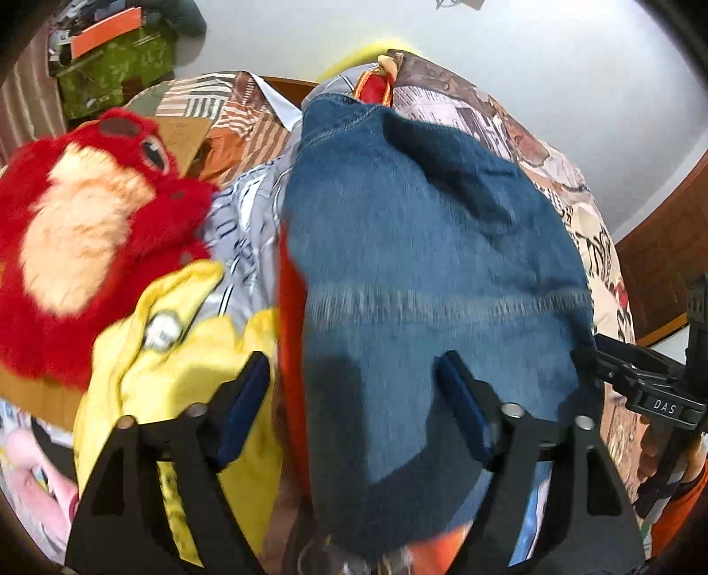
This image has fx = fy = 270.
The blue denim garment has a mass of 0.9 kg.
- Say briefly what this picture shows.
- Black grippers are in front of a heap of clothing topped by blue denim, with a red plush toy beside it.
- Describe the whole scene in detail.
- A large piece of blue denim hangs over a pile of clothes and patterned fabrics, with black gripper fingers reaching in from the bottom edge. To the left are a yellow garment and a fluffy red plush toy, and a green box with an orange item on it sits in the upper left corner. A pale wall is behind the pile, and part of a hand and a black device show at the right edge.
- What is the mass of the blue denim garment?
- 0.9 kg
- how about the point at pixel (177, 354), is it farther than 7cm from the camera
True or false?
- True
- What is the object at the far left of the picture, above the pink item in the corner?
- It is a fluffy red plush toy with a peach-colored belly.
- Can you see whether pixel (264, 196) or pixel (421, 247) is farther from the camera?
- Pixel (264, 196)
